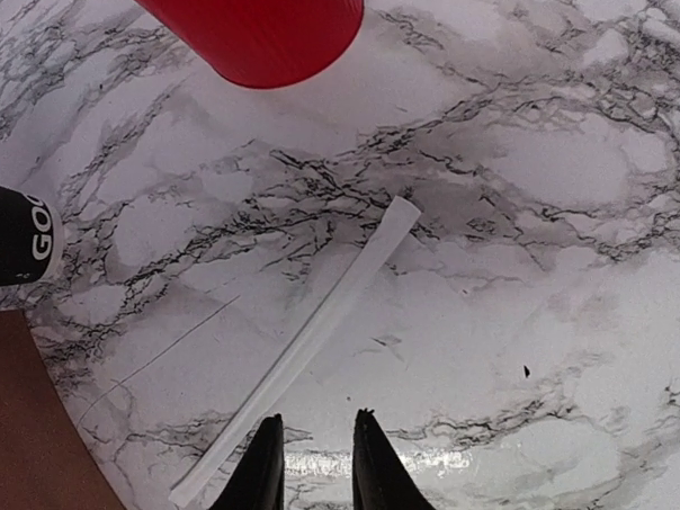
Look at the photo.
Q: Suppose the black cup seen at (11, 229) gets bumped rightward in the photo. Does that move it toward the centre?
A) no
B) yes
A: B
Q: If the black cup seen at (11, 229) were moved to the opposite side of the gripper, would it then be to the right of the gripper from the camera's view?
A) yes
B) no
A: A
